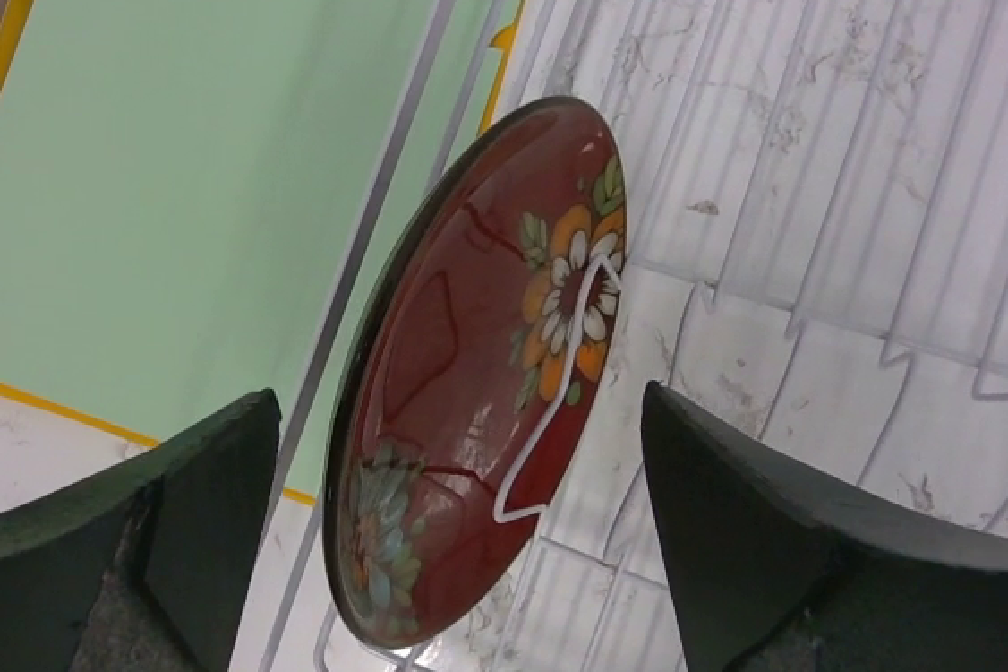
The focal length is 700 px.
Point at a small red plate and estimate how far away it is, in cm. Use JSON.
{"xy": [482, 373], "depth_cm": 20.5}
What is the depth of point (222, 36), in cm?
31.1
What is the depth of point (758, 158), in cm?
27.5
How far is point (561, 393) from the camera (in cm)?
25.6
